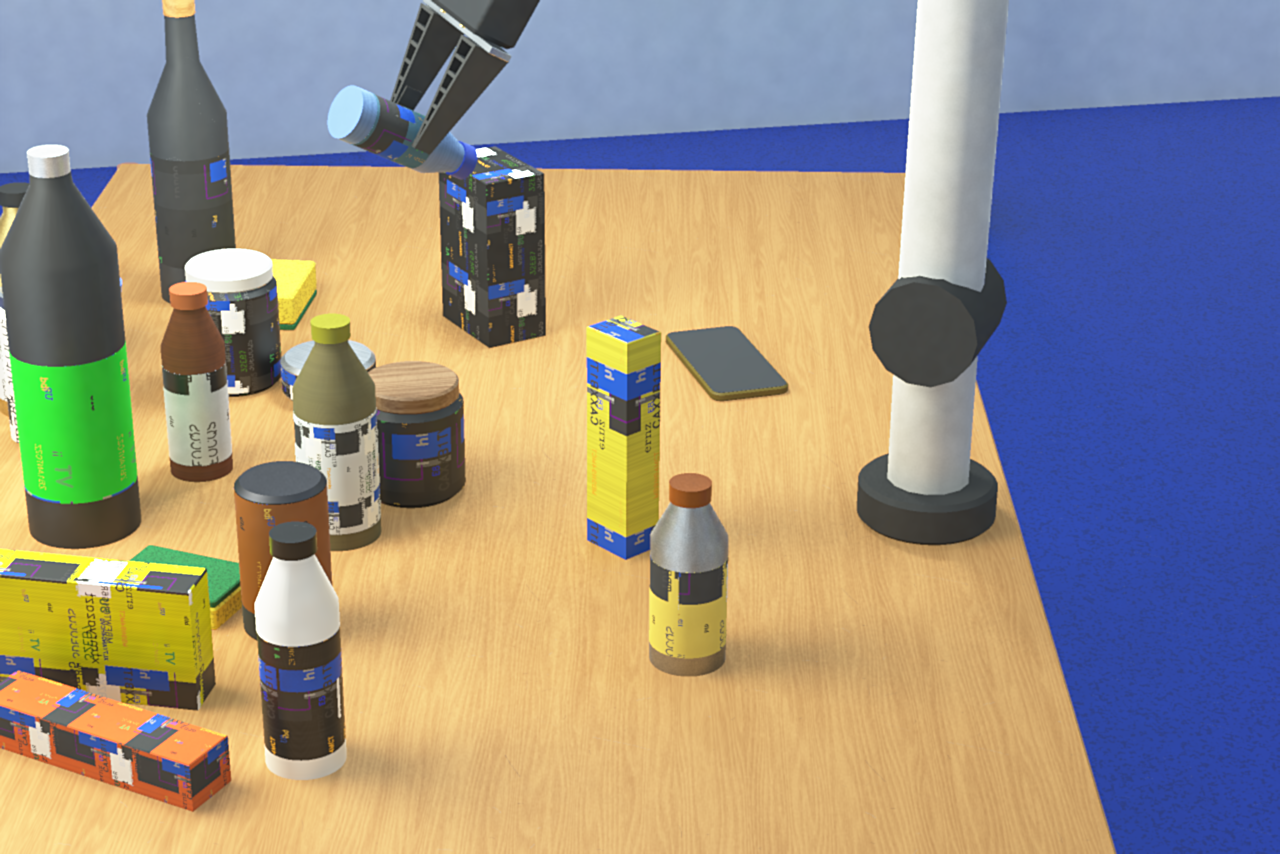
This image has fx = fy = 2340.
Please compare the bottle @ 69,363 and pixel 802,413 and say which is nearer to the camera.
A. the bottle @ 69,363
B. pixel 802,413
A
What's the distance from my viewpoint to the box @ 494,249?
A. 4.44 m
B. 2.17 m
B
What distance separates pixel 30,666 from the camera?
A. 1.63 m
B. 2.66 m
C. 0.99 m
A
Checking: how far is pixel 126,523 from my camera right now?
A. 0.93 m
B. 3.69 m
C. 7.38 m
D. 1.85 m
D
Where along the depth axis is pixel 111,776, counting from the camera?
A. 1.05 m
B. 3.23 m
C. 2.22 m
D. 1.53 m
D
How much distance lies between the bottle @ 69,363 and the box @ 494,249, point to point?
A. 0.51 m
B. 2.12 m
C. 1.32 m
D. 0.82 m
A
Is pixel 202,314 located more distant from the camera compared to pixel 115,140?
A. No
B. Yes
A
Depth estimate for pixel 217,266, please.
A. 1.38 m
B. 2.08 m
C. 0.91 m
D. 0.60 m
B
